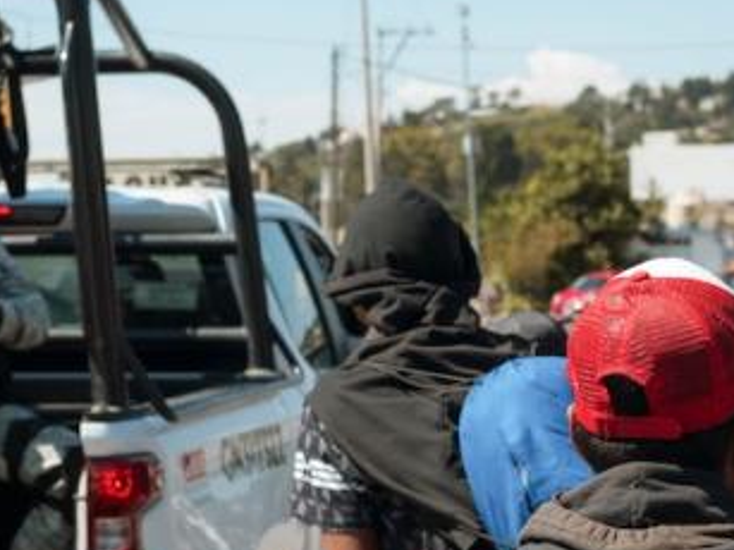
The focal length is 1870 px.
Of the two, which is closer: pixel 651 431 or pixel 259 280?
pixel 651 431

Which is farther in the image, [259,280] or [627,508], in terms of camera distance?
[259,280]

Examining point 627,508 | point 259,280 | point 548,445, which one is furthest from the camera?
point 259,280

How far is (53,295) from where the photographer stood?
271 inches

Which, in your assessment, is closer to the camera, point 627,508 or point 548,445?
point 627,508

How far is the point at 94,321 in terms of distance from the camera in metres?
4.61

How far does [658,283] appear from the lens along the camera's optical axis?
2.17 m

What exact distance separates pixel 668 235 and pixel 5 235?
187 ft

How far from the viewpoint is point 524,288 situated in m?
52.7

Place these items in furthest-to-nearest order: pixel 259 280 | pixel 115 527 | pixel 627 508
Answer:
pixel 259 280 → pixel 115 527 → pixel 627 508

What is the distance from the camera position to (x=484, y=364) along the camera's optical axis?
3.73 metres

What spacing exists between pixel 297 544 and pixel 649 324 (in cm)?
379

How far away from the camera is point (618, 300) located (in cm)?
220

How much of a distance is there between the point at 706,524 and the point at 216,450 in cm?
318

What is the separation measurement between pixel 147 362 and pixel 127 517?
2.41m

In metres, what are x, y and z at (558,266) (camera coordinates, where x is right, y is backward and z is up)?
(5.37, -52.55, 0.22)

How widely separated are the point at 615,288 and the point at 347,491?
149 centimetres

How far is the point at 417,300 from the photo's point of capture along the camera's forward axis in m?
3.84

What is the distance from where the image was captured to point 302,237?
7177 mm

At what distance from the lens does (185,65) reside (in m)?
6.87

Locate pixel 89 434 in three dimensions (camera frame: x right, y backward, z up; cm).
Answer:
(-66, -441, -38)

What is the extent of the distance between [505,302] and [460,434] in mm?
46774

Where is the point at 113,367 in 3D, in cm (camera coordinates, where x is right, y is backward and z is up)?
(-62, -456, -23)
